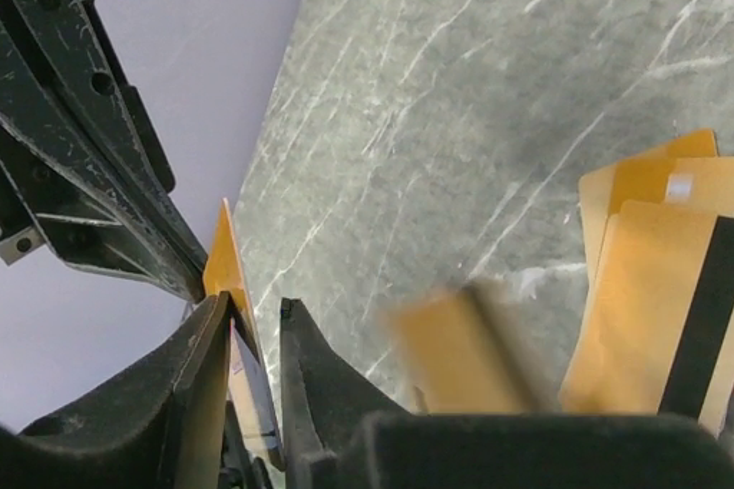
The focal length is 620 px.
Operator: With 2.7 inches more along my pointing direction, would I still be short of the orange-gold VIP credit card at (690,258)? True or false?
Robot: false
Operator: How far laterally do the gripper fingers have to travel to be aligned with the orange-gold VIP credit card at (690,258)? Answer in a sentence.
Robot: My estimate is 5.5 inches to the right.
